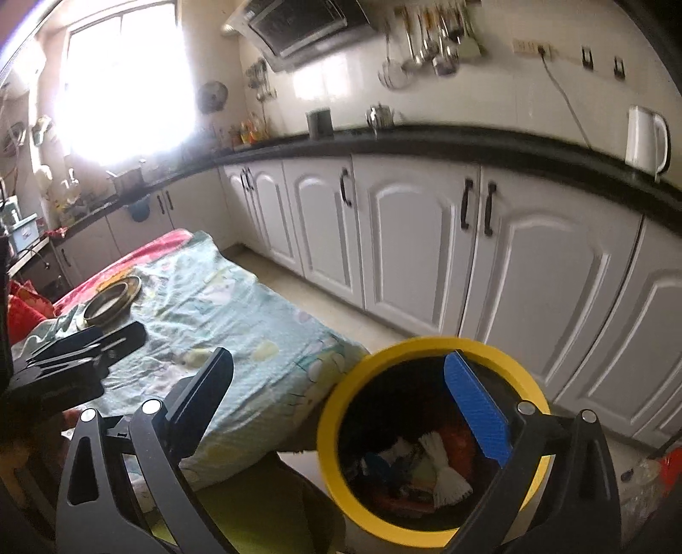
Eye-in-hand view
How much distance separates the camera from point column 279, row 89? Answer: 1528 millimeters.
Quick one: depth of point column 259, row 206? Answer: 1317 millimeters.
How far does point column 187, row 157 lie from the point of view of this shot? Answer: 1690 millimeters.
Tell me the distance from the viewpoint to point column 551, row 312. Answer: 465 millimeters.
